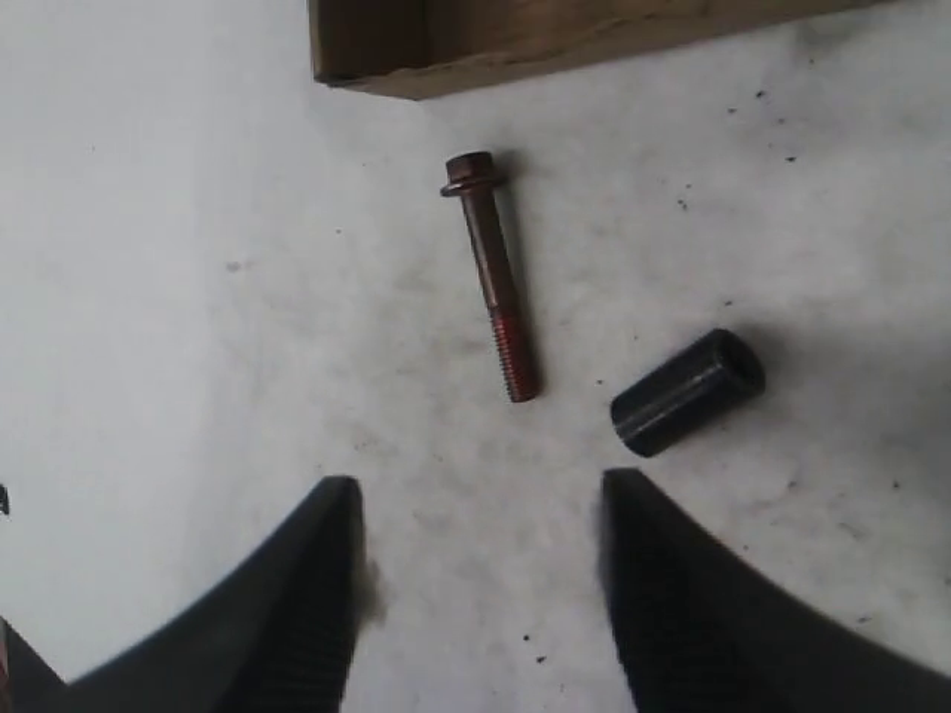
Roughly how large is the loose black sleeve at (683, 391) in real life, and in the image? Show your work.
True size ≈ 3.7 cm
Endpoints: (617, 431), (753, 351)
Size in pixels = √((753 − 617)² + (431 − 351)²) = 158 px
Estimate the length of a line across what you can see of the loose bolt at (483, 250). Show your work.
True size ≈ 7.2 cm
Endpoints: (467, 155), (509, 398)
Size in pixels = √((509 − 467)² + (398 − 155)²) = 247 px
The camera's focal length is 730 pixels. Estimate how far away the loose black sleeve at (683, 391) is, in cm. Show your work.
Depth = focal length × true size ÷ size in pixels = 730 × 3.7 ÷ 158 = 17.1 cm
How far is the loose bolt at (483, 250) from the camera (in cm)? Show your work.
Depth = focal length × true size ÷ size in pixels = 730 × 7.2 ÷ 247 = 21.3 cm
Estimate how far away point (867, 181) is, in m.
0.154
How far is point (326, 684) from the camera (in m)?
0.096
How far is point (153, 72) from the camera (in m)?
0.353
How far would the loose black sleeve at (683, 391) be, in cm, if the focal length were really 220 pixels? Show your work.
Depth = focal length × true size ÷ size in pixels = 220 × 3.7 ÷ 158 = 5.2 cm
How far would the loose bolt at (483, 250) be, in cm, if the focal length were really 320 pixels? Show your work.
Depth = focal length × true size ÷ size in pixels = 320 × 7.2 ÷ 247 = 9.3 cm
